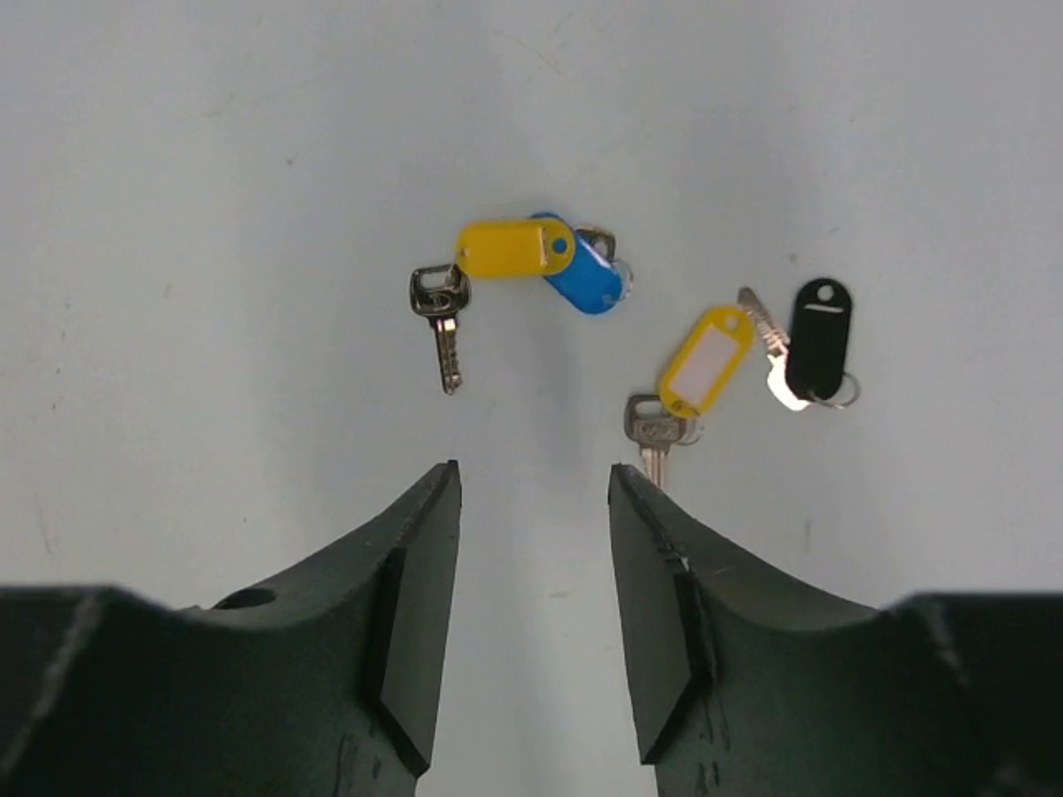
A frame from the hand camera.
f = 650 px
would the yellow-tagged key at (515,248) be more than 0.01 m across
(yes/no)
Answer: Yes.
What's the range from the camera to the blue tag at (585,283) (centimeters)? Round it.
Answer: Around 26 cm.
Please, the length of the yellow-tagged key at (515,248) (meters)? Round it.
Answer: Around 0.05 m.
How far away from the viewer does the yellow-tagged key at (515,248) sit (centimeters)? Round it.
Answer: Around 26 cm.
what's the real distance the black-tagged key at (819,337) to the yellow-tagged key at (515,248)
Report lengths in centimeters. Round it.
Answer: Around 13 cm.
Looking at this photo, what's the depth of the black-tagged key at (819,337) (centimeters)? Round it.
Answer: Around 26 cm.
